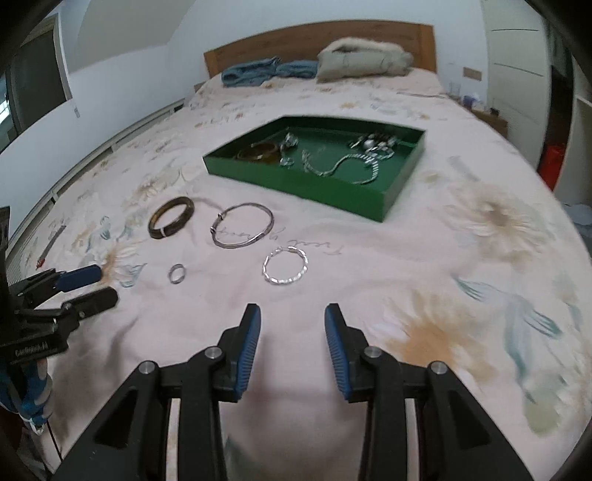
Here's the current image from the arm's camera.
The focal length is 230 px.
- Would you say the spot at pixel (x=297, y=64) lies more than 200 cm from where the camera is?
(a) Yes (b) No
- b
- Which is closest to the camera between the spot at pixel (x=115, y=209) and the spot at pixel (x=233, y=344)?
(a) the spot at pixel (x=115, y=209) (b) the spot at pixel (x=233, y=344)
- b
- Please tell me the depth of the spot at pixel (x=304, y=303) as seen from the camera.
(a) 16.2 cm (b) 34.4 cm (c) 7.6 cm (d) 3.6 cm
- a
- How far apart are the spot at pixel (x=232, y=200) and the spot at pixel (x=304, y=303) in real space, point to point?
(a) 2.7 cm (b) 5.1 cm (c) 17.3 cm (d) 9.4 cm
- c
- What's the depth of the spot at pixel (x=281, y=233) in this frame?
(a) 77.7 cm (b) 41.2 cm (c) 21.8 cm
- c
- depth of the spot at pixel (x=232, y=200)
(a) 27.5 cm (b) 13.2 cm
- a
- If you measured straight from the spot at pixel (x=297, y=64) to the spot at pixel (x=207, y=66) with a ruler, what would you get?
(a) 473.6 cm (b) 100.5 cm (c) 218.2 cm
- b
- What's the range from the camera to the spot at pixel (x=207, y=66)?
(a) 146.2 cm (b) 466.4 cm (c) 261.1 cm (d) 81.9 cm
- a
